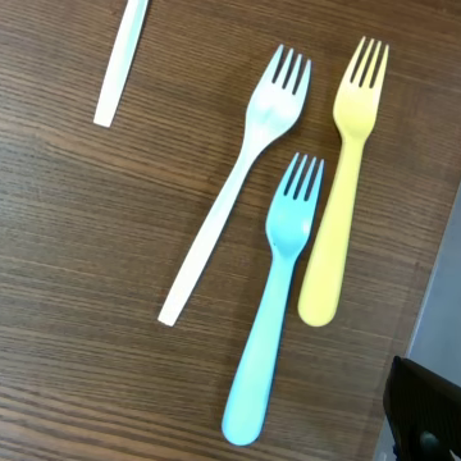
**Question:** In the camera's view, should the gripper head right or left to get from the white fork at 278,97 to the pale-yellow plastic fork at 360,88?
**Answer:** right

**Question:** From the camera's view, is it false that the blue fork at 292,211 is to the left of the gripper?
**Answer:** yes

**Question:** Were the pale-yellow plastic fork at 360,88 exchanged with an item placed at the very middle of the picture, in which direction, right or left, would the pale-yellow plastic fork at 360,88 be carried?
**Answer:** left

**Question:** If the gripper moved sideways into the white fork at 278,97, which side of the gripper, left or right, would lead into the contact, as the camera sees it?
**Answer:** right

